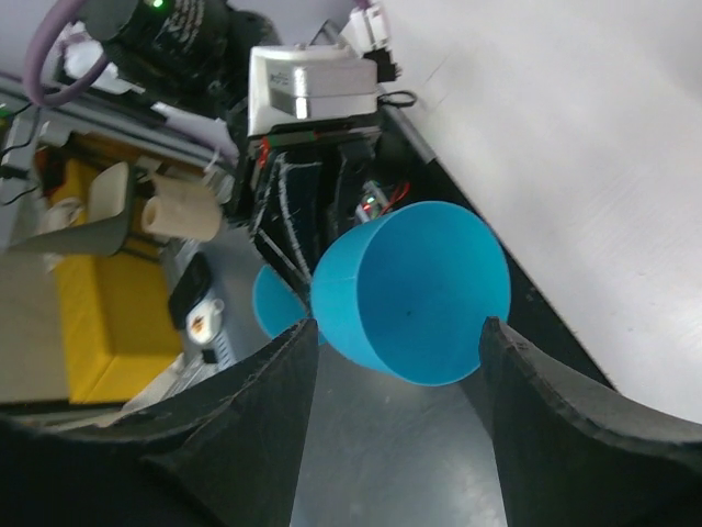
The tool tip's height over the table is 33 cm.
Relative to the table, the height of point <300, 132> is 29 cm.
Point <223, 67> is 31 cm above the table.
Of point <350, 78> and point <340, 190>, point <350, 78> is higher.
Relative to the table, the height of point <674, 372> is 0 cm.
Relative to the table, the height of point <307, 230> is 27 cm.
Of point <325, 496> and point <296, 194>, point <296, 194> is higher.
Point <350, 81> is 31 cm above the table.
